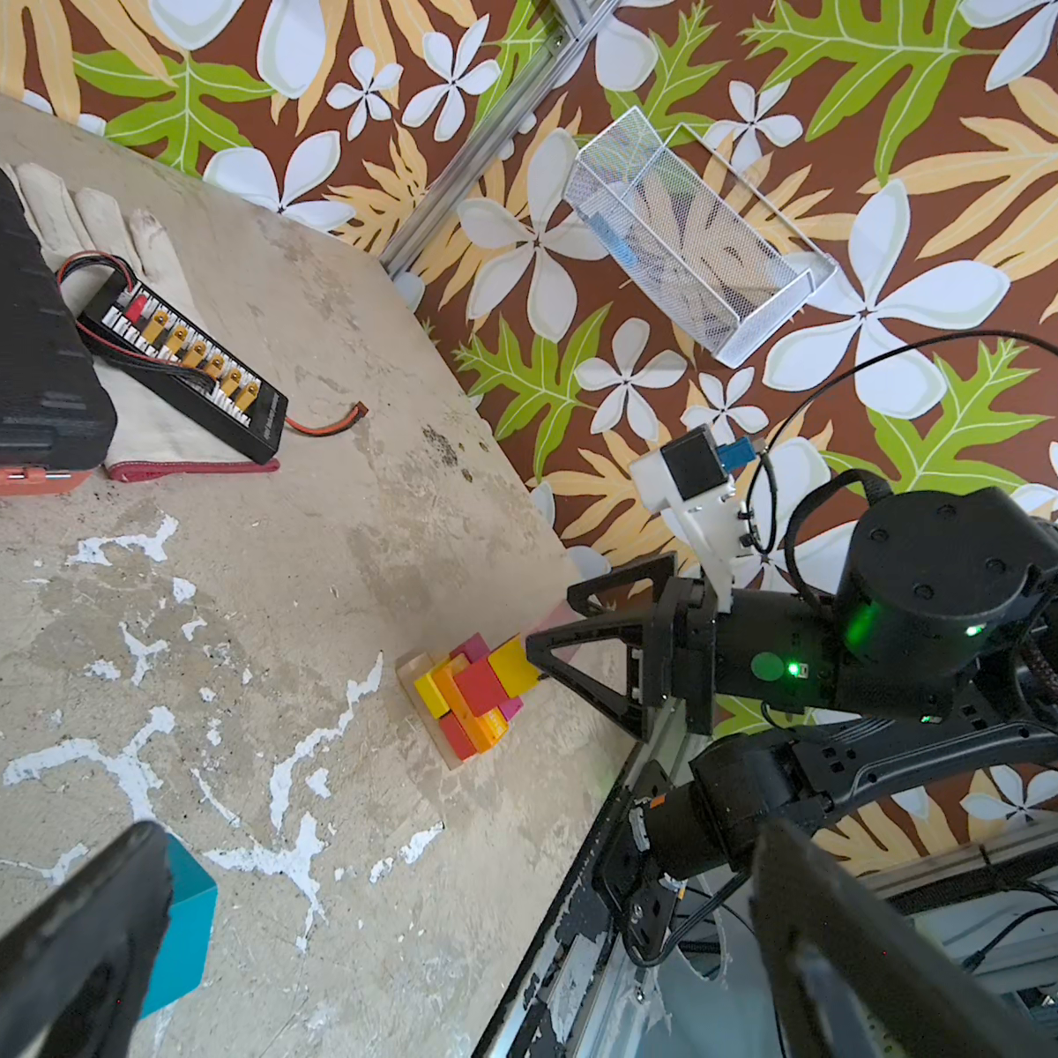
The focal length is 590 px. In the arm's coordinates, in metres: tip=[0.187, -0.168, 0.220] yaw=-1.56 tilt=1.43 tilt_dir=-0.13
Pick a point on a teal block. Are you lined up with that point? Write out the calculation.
Teal block: at (179, 967)
Where the gripper would land if lowered straight down: below the picture
Error right in the picture ≈ 0.040 m
Error up in the picture ≈ 0.042 m
Picture right, in the arm's axes = (cos(yaw), sin(yaw)) = (cos(-1.56), sin(-1.56)) = (0.011, -1.000)
Picture up, in the arm's axes = (-sin(yaw), cos(yaw)) = (1.000, 0.011)
Move = error right * picture right + error up * picture up = 0.040 * (0.011, -1.000) + 0.042 * (1.000, 0.011) = (0.042, -0.040) m
Target = tip + move = (0.187, -0.168) + (0.042, -0.040) = (0.229, -0.208) m
Length of the move = sqrt(0.042^2 + (-0.040)^2) = 0.058 m
Lined up (within 0.02 m)? 0.058 >= 0.02, so no
